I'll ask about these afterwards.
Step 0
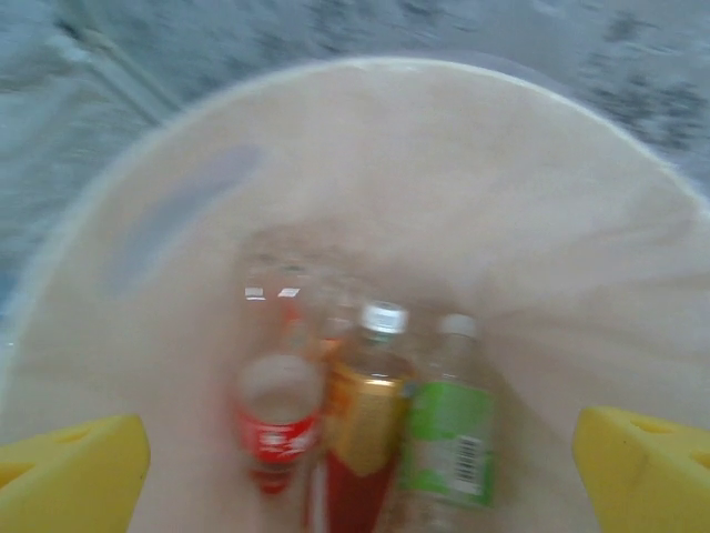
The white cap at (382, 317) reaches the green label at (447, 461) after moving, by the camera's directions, 1.6 inches right, 3.5 inches down and 1.4 inches back.
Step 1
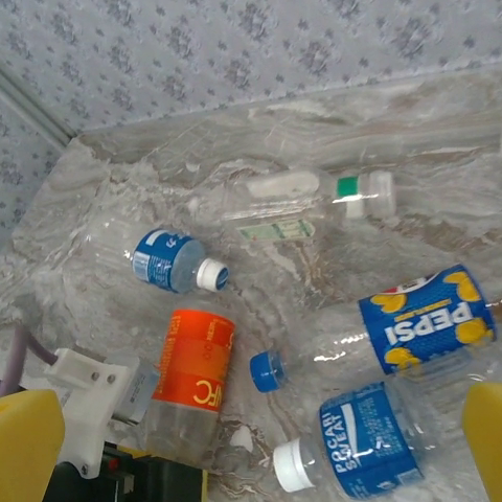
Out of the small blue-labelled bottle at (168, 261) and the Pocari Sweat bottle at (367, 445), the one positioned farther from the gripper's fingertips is the small blue-labelled bottle.
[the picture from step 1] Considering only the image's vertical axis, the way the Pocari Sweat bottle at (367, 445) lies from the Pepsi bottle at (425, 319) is down.
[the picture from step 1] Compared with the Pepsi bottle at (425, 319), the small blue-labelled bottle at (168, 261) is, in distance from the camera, farther.
